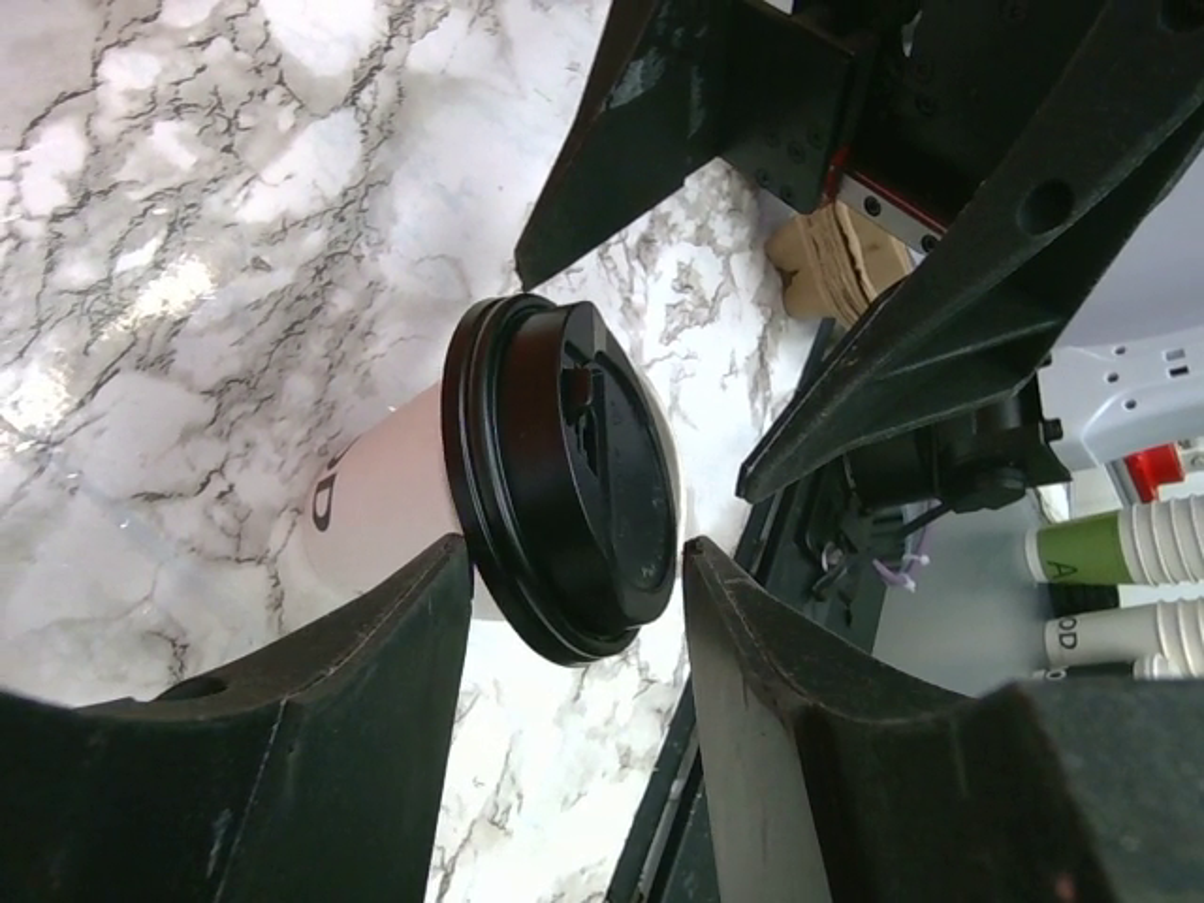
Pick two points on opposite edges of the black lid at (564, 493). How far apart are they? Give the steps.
Physical span ≈ 8.8 cm
Opposite edges: (525, 294), (597, 657)
Span in the image = √((597 − 525)² + (657 − 294)²) = 370 px
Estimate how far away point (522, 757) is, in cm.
30.0
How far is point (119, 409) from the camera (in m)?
0.221
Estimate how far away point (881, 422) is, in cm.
17.6
